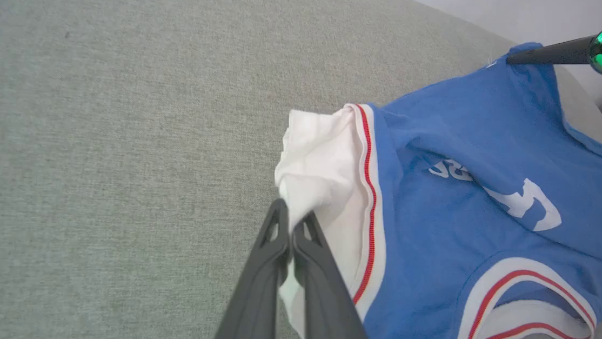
Where along the depth axis is point [499, 293], counting from the camera? Report lengths in inches.
around 7.4 in
Camera-to-garment at [469, 158] range? Report lengths in inches.
around 8.0 in
Which is the more faraway one, the lettering at [528, 201] or point [91, 224]?
the lettering at [528, 201]
Can you tell how far point [186, 322] is from the camera? Report lengths in inches.
around 5.0 in
Could you estimate how far point [339, 57] is from the camera? Report lengths in inches.
around 9.6 in
